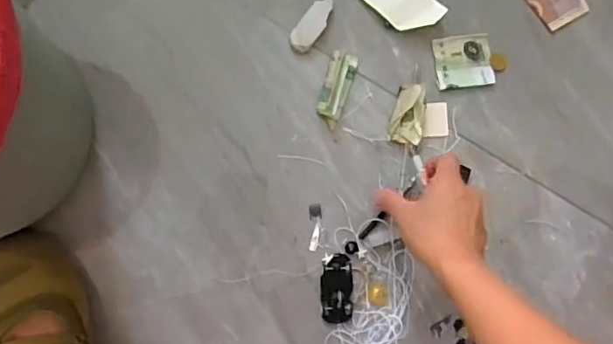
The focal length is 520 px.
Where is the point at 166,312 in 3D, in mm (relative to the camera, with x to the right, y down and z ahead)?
(-133, 133, 500)

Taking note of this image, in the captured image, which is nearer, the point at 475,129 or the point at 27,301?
the point at 27,301

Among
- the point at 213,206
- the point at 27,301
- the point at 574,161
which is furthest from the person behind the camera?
the point at 574,161

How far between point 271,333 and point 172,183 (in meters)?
0.175

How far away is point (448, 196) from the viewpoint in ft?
1.469

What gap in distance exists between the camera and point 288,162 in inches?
20.67

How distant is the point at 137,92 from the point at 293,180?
0.173 meters

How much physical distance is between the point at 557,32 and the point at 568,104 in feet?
0.261

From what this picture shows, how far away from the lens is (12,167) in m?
0.460

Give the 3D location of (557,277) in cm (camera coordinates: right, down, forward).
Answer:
(26.7, 11.2, 56.1)

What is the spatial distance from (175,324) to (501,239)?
1.122 feet

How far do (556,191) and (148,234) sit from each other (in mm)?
426

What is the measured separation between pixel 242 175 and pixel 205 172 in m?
0.037

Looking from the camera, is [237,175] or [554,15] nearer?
[237,175]

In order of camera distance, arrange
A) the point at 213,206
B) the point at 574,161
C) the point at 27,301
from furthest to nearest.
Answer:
the point at 574,161, the point at 213,206, the point at 27,301

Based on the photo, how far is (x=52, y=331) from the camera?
446 mm

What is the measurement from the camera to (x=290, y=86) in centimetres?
52.9

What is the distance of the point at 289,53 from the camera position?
53.2cm

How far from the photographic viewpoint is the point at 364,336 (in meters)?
0.524

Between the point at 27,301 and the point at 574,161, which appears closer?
the point at 27,301

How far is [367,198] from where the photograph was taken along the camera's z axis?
532 mm

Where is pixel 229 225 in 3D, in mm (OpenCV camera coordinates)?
(-75, 53, 513)

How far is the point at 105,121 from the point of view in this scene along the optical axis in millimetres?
499
